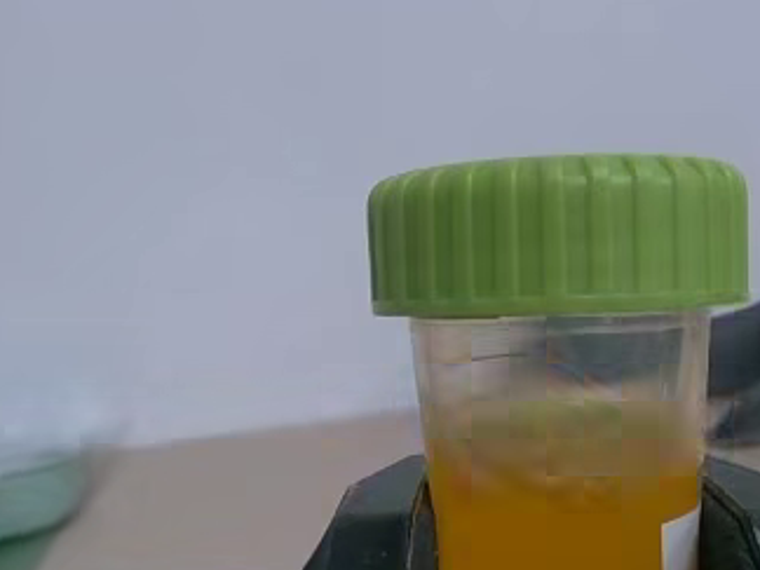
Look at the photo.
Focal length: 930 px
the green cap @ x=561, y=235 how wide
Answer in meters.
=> 0.011
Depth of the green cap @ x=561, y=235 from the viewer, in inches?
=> 2.7
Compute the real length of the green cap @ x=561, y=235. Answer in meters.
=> 0.030
